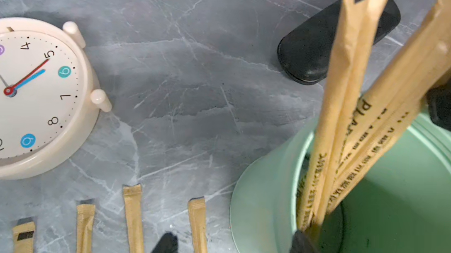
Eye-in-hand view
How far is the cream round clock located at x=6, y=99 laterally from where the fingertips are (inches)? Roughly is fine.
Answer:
left: 7 inches
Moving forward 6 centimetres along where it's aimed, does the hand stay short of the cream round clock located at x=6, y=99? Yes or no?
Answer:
yes
